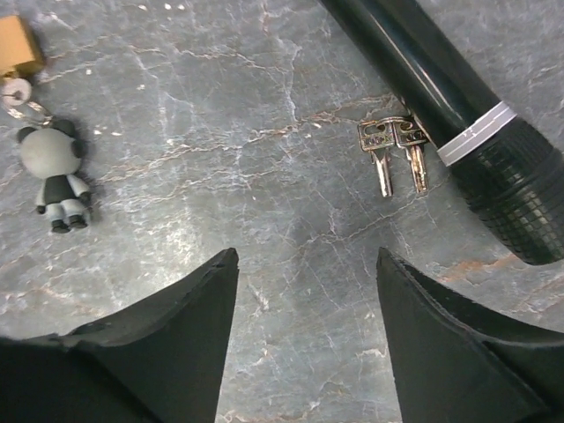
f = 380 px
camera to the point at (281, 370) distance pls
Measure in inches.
around 8.1 in

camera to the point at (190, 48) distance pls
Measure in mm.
around 206 mm

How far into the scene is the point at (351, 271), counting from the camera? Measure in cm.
around 20.1 cm

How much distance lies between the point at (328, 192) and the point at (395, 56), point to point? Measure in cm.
around 7.3 cm

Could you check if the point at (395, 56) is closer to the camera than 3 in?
no

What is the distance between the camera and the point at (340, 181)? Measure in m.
around 0.200 m

